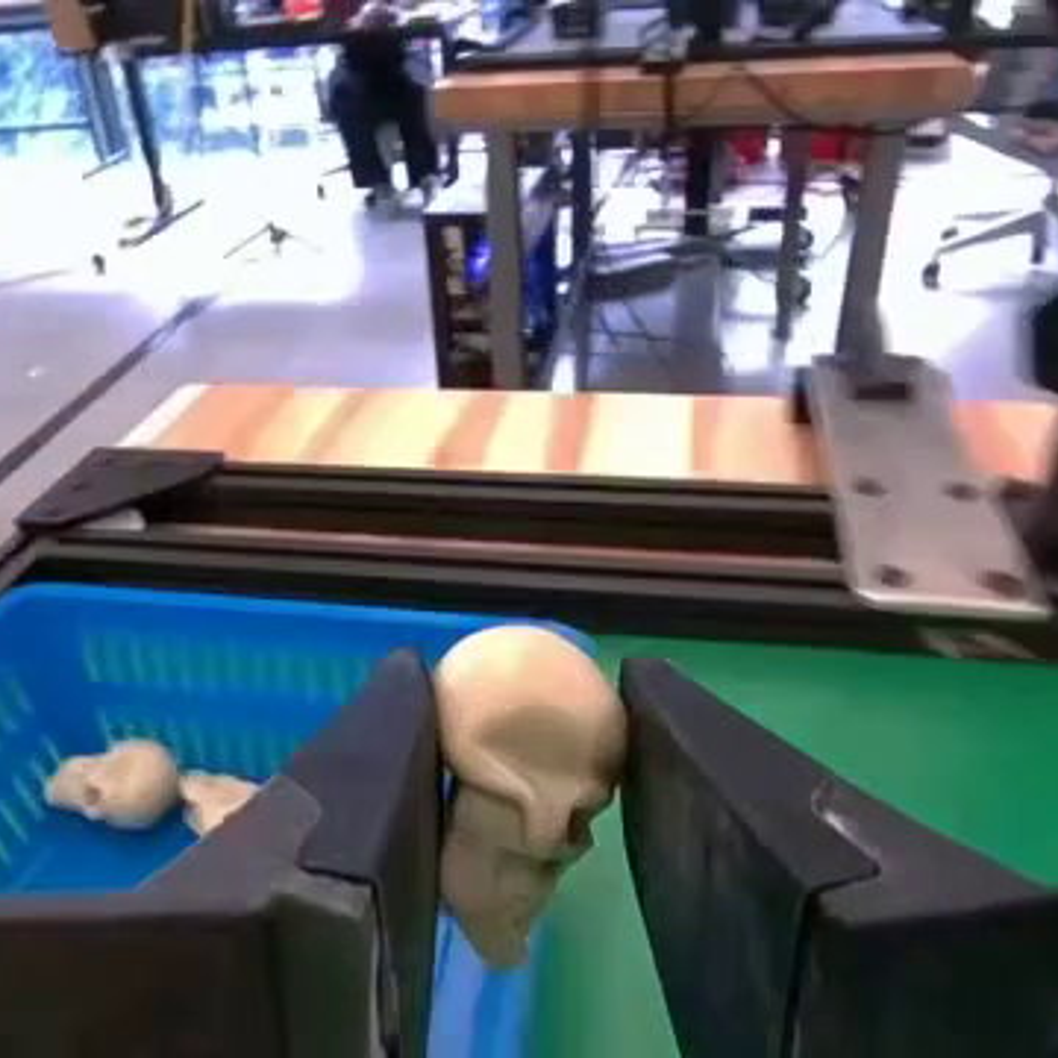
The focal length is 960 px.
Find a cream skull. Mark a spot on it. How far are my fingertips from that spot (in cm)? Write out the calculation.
Where the fingertips would meet: pixel (532, 704), depth ≈ 11.0 cm
Cream skull: pixel (530, 706), depth ≈ 9.3 cm
Ahead = object depth - fingertip depth = 9.3 - 11.0 = -1.7 cm
Right of the fingertips ≈ -0.2 cm
Down from the fingertips ≈ -0.3 cm
Straight-line distance = √(ahead² + right² + down²) = √((-1.7)² + (-0.2)² + (-0.3)²) = 1.7 cm
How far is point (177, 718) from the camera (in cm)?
25.1
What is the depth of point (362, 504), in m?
0.351
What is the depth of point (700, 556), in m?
0.304
